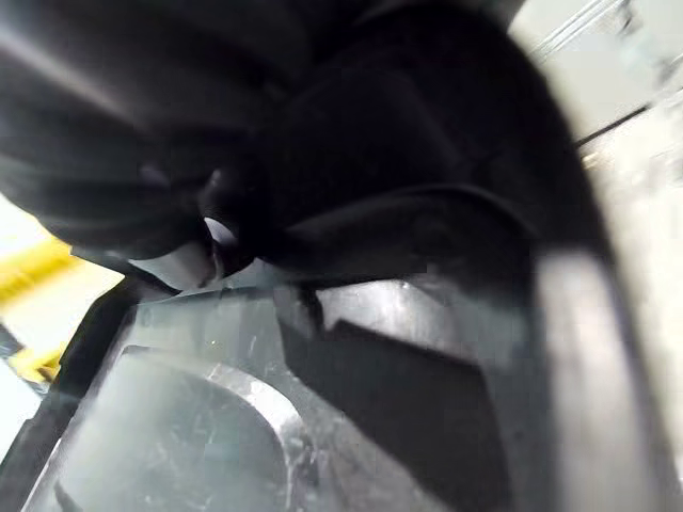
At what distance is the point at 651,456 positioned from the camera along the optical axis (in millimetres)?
62

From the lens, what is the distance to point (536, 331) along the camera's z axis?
0.261ft

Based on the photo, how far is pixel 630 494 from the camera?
0.06m

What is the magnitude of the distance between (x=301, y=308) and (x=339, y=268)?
21 millimetres

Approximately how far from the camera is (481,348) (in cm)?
8.6

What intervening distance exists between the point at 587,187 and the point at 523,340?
4.2cm

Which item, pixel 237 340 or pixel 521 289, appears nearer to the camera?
pixel 521 289

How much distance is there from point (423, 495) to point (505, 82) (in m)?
0.12

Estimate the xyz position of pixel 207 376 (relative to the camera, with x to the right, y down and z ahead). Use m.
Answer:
(-0.048, 0.042, 0.137)

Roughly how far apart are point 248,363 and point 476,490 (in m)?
0.08

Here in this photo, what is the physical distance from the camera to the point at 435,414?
0.279 feet

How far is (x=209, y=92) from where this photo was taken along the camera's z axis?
0.06 m

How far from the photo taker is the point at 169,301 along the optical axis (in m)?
0.18

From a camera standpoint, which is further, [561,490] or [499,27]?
[499,27]

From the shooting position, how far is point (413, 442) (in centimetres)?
8.5

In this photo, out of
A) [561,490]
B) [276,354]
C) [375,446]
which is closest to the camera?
[561,490]

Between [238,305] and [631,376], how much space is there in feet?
0.41

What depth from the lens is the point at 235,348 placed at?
5.41 inches

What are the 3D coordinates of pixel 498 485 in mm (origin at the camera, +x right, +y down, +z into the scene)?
(39, 48, 76)

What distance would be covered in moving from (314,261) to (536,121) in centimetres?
7.7

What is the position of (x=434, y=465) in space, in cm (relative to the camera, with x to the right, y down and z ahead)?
(2.6, 4.7, 8.2)

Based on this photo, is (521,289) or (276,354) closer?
(521,289)

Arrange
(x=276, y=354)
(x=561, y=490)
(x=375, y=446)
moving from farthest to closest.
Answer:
(x=276, y=354)
(x=375, y=446)
(x=561, y=490)
